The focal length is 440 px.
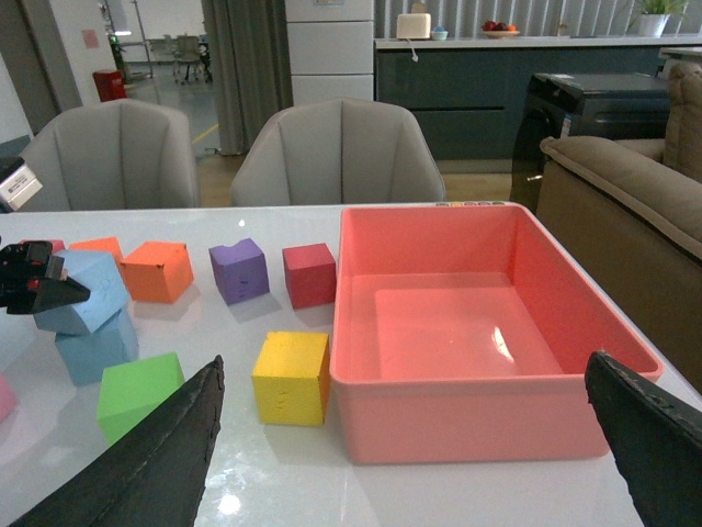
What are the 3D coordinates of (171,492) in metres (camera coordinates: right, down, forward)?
(-0.032, 0.040, 0.077)

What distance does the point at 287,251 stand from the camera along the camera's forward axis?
57.7 cm

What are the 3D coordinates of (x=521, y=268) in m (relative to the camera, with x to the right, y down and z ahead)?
(0.223, 0.000, 0.574)

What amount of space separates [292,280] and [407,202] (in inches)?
20.54

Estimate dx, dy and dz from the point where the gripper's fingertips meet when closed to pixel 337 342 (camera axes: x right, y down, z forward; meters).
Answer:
(-0.019, 0.035, 0.244)

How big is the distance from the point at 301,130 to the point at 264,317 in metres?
0.622

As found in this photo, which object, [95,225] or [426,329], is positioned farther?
[95,225]

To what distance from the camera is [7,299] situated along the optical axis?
36.4 centimetres

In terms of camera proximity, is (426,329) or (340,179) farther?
(340,179)

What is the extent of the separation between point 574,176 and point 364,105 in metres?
0.852

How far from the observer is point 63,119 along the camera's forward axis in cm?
104.8

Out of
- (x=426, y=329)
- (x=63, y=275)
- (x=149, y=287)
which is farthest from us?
(x=149, y=287)

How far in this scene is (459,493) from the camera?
1.148 ft

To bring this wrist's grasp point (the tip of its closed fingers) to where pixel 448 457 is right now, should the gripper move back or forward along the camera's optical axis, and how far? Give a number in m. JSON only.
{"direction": "forward", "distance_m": 0.263}

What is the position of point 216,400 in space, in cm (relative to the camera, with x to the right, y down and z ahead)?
(-2.9, 2.9, 9.5)

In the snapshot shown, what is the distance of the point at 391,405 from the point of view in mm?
323

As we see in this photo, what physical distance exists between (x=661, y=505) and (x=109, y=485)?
0.094 meters

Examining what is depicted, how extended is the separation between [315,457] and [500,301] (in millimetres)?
320

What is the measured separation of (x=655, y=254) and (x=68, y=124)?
1.461 m

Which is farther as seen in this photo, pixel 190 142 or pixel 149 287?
pixel 190 142

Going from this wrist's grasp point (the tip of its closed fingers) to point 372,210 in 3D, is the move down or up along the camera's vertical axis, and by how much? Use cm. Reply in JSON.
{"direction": "up", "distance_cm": 10.1}

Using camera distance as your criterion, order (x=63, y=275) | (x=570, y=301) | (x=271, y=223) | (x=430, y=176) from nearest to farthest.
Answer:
(x=63, y=275) < (x=570, y=301) < (x=271, y=223) < (x=430, y=176)

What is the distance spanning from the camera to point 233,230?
788mm

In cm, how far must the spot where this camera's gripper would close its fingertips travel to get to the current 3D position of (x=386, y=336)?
42.2

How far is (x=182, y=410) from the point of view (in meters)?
0.080

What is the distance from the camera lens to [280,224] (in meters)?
0.801

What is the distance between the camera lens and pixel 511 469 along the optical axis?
366 mm
